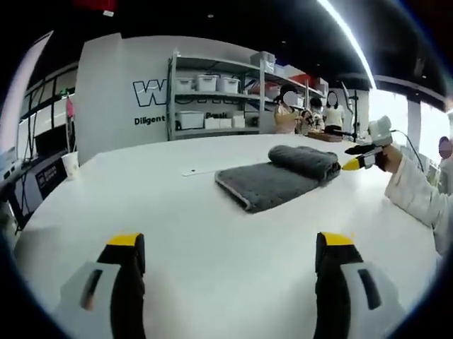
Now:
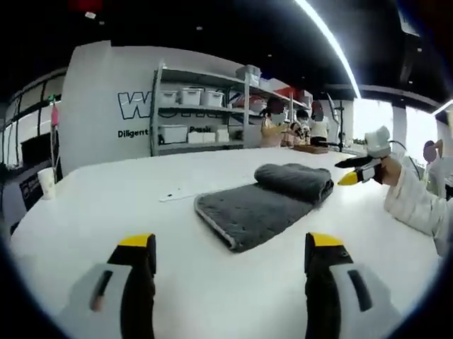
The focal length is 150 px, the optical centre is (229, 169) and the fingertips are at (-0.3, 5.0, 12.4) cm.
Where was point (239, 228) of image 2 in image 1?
[253, 194]
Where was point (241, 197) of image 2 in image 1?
[255, 172]
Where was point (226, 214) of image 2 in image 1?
[242, 184]
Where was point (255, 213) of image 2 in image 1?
[267, 185]
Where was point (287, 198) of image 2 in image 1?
[296, 174]
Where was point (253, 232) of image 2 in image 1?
[265, 197]
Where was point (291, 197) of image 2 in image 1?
[300, 174]
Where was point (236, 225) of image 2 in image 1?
[251, 192]
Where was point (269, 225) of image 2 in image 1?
[279, 194]
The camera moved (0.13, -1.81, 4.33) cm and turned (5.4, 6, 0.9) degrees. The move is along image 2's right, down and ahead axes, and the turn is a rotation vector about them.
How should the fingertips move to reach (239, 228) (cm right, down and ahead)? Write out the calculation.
Same point in image 1: (253, 194)
Lens distortion: too large to triangulate
Estimated depth ≈ 19.1 cm
Right of the camera ≈ 1.4 cm
Down from the camera ≈ 8.0 cm
Offset = (right, down, depth) - fingertips = (1.4, 8.0, 19.1) - (-0.3, 5.0, 12.4) = (1.7, 3.0, 6.7) cm
Between the fingers? no
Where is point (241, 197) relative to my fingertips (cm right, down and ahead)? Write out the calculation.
Same point in image 1: (255, 172)
Lens distortion: too large to triangulate
Estimated depth ≈ 28.8 cm
Right of the camera = (x - centre x) × depth / focal length = (241 - 229) × 28.8 / 150 = 2.3 cm
Down from the camera = (y - centre y) × depth / focal length = (197 - 169) × 28.8 / 150 = 5.4 cm
Offset = (right, down, depth) - fingertips = (2.3, 5.4, 28.8) - (-0.3, 5.0, 12.4) = (2.6, 0.4, 16.4) cm
Between the fingers? no
